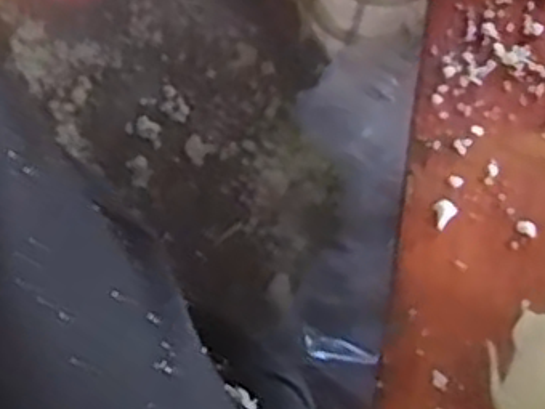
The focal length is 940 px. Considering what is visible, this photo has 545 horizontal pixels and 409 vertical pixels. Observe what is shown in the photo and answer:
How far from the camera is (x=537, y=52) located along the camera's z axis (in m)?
0.34

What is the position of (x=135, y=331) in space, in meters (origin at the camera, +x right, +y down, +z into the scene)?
(-0.035, 0.032, 0.237)

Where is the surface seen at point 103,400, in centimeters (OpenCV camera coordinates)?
(-4.0, 4.5, 22.0)

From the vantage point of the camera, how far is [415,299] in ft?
1.06

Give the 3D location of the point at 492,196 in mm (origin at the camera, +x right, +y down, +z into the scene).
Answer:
(74, -3, 328)

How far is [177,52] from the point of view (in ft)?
2.31

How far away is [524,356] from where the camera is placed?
30.5 centimetres

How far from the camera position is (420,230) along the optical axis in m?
0.33

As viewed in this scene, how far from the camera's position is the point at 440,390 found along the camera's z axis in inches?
12.43

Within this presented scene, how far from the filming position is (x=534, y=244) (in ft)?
1.07

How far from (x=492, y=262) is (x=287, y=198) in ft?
1.22

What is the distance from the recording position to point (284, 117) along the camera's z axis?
2.291ft

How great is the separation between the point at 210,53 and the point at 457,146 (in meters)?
0.40

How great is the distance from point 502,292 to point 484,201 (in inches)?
1.22

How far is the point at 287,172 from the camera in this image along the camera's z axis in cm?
69.1

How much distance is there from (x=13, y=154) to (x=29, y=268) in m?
0.04
